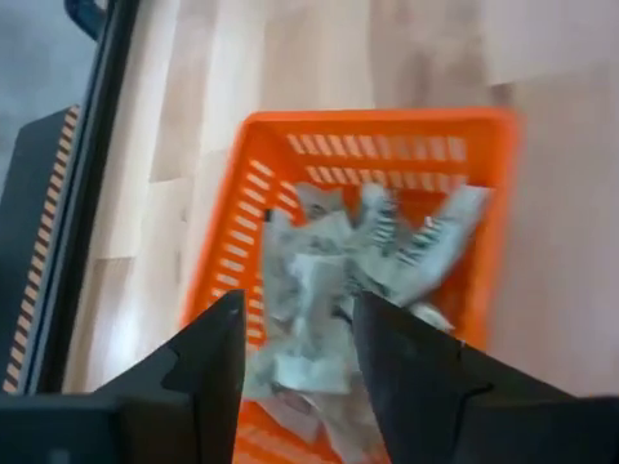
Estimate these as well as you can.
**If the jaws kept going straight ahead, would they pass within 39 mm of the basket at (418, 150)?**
no

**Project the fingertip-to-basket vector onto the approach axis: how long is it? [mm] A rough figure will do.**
70

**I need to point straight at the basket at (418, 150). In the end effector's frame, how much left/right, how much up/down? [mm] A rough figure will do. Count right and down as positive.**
[51, -31]

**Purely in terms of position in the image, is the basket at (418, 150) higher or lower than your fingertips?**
higher

